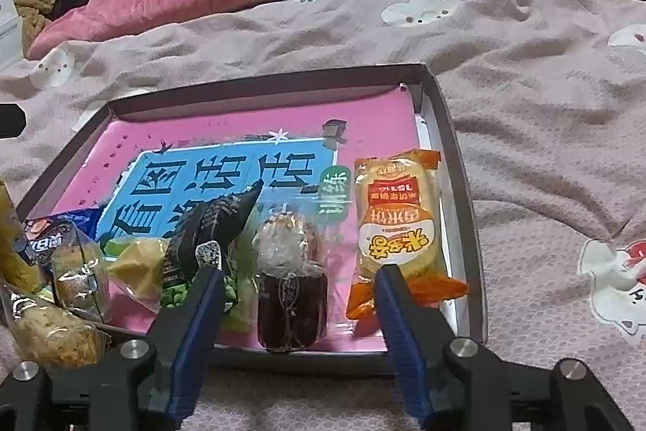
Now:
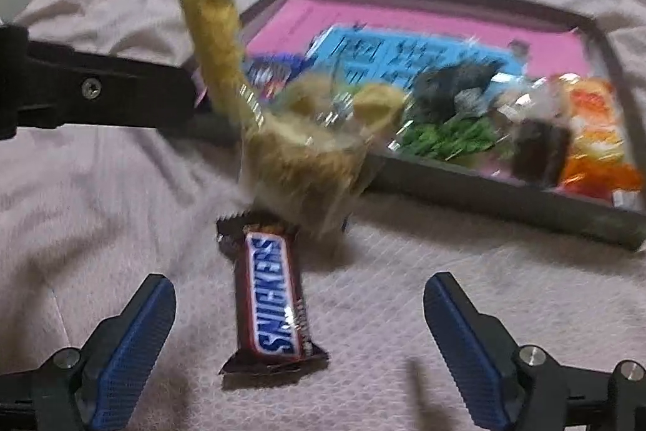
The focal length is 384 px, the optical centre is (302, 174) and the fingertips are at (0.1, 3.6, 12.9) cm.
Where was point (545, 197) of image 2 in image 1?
[300, 358]
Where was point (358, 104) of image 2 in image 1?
[120, 267]
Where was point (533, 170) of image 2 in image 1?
[273, 335]
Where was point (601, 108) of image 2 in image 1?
[409, 198]
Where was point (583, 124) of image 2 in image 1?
[376, 233]
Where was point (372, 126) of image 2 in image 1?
[138, 288]
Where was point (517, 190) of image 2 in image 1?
[267, 356]
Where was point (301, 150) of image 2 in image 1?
[46, 344]
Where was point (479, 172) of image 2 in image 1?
[222, 342]
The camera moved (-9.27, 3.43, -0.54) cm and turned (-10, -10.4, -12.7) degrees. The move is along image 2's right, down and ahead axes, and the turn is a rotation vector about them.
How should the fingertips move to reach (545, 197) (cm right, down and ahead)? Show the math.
Same point in image 1: (300, 358)
Lens distortion: too large to triangulate
Depth by eye ≈ 14.0 cm
Right of the camera ≈ 10.4 cm
Down from the camera ≈ 0.9 cm
From the fingertips = (right, down, depth) − fingertips = (10.4, 0.9, 14.0) − (0.1, 3.6, 12.9) = (10.3, -2.7, 1.1) cm
Between the fingers? no
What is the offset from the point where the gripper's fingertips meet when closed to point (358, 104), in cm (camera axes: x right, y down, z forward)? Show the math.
Same point in image 1: (120, 267)
Lens distortion: too large to triangulate
Depth by eye ≈ 19.2 cm
Right of the camera = (x − centre x) × depth ÷ focal length = (358 − 302) × 19.2 ÷ 384 = 2.8 cm
Down from the camera = (y − centre y) × depth ÷ focal length = (104 − 174) × 19.2 ÷ 384 = -3.5 cm
From the fingertips = (right, down, depth) − fingertips = (2.8, -3.5, 19.2) − (0.1, 3.6, 12.9) = (2.7, -7.1, 6.3) cm
Between the fingers? no
